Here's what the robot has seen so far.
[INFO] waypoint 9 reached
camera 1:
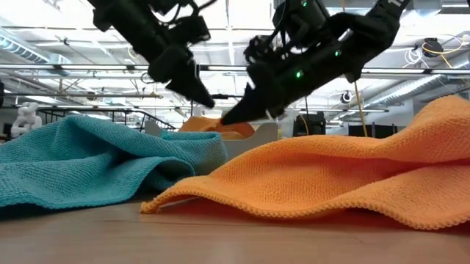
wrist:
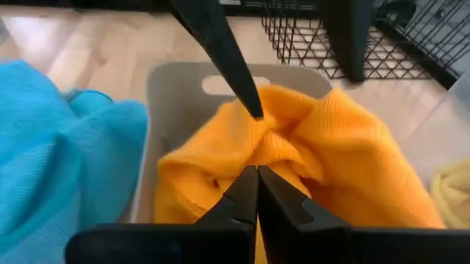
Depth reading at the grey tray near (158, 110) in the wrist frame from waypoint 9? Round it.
17 cm.

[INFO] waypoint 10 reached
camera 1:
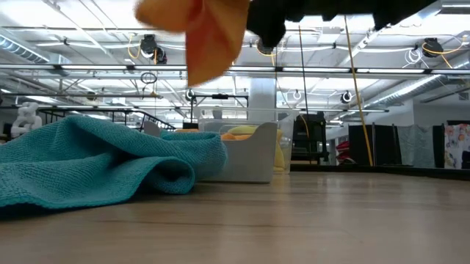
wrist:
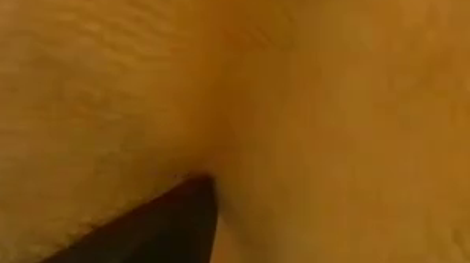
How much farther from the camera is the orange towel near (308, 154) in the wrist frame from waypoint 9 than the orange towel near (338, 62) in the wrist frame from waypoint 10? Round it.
6 cm.

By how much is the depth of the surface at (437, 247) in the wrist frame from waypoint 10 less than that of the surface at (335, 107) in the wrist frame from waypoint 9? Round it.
5 cm.

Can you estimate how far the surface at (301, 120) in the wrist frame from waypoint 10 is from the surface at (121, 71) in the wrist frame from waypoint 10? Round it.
3 cm.

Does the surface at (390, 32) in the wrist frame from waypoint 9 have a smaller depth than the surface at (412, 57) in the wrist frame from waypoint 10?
No.

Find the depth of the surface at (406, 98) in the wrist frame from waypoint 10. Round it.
8 cm.

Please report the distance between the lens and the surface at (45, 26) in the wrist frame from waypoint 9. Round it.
34 cm.

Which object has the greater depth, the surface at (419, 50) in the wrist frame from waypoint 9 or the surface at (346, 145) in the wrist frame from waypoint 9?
The surface at (419, 50) in the wrist frame from waypoint 9.

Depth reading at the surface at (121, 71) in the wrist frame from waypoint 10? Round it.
9 cm.

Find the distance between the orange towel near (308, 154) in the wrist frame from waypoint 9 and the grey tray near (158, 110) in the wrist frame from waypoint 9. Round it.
11 cm.

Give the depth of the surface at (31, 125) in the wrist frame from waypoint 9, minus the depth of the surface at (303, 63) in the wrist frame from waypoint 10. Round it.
7 cm.

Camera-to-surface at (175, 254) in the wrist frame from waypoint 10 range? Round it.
9 cm.

